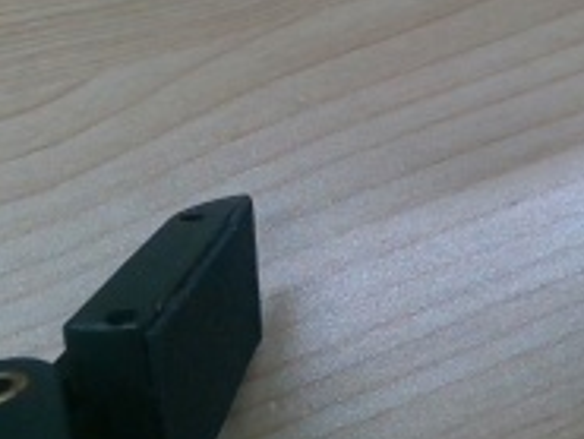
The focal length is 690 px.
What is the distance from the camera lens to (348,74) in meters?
0.133

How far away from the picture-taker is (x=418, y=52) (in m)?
0.133

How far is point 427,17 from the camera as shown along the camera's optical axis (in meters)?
0.137

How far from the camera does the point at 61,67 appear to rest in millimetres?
144

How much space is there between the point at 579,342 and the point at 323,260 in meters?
0.044

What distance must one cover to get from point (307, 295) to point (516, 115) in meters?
0.051

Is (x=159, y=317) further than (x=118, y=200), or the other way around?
(x=118, y=200)

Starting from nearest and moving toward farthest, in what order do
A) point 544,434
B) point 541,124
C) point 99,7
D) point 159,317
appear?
point 159,317 < point 544,434 < point 541,124 < point 99,7

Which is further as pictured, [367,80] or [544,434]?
[367,80]

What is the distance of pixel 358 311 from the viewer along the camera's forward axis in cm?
11.1

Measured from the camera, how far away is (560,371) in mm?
101

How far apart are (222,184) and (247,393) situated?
0.037 m

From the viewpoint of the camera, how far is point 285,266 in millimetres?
117

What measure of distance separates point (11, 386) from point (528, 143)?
0.090 metres

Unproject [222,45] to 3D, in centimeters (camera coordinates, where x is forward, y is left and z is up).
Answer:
(14.1, 1.3, 3.5)

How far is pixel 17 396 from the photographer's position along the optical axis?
0.217ft

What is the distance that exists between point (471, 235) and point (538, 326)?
0.019m

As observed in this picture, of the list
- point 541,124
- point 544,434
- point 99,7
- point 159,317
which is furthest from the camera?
point 99,7

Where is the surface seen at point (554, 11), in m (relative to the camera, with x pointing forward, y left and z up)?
(0.133, -0.054, 0.043)

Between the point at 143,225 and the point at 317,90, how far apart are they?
0.040 metres

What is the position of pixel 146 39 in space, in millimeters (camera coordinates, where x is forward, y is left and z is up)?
(144, 28, 36)

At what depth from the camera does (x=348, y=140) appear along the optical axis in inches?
4.97

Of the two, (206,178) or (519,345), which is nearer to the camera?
(519,345)
